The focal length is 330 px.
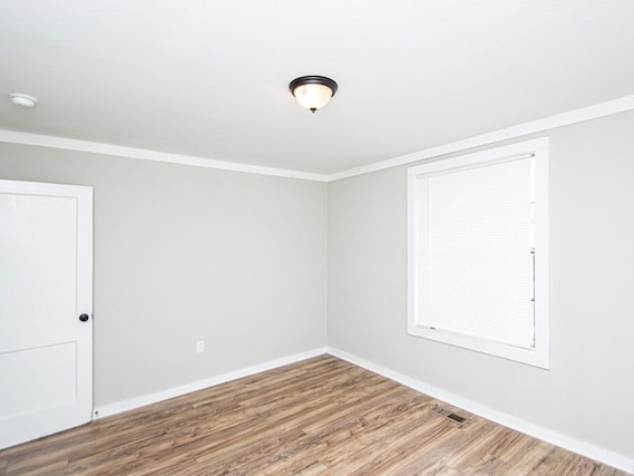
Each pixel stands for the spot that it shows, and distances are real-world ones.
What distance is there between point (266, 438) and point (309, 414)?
510mm

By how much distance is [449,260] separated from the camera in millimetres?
3403

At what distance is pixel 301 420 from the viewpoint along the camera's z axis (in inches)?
121

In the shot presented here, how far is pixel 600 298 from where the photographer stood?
2362 mm

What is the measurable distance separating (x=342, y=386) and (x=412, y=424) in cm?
100

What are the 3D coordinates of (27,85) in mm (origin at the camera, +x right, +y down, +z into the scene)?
(-1779, -939, 2141)

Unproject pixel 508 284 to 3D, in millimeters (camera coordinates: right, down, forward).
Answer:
(1711, 418, 2913)

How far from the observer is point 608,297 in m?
2.32

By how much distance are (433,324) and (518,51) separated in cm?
266

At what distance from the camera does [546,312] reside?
2.62 m

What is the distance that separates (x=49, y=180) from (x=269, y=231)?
2234 millimetres

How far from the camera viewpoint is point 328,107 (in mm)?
2446

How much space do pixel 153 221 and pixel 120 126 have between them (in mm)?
1056

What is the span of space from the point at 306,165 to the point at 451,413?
3151 millimetres

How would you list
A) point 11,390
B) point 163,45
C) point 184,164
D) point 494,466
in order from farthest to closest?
point 184,164 > point 11,390 > point 494,466 > point 163,45

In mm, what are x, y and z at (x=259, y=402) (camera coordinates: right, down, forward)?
(-582, 1674, 3426)

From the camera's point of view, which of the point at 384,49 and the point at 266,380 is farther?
the point at 266,380

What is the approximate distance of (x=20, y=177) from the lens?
301 cm

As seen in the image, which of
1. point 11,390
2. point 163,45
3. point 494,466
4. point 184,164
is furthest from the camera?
point 184,164

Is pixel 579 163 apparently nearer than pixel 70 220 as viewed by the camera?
Yes

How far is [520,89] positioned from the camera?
212 cm

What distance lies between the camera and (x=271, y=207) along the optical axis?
4.41m

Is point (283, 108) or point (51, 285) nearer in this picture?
point (283, 108)
